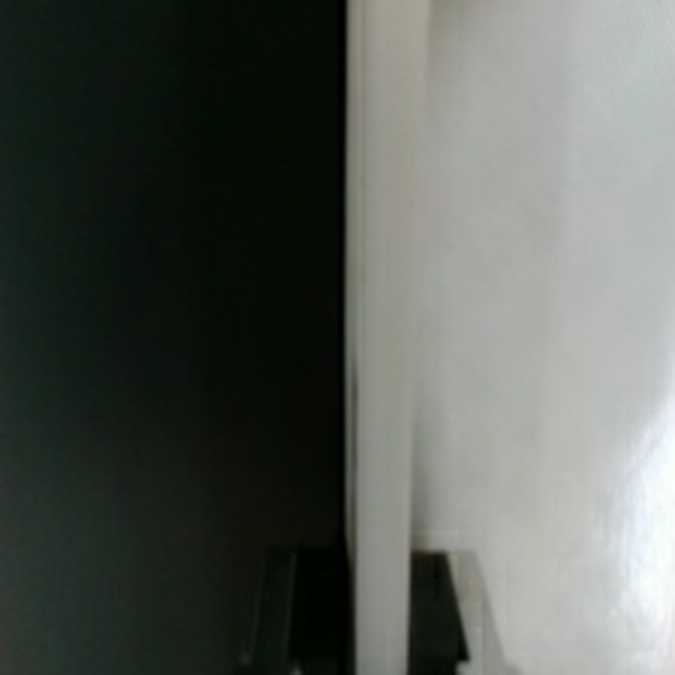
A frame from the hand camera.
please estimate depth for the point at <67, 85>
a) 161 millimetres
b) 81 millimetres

b

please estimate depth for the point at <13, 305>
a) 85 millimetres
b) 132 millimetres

a

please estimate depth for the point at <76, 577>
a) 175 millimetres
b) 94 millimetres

b

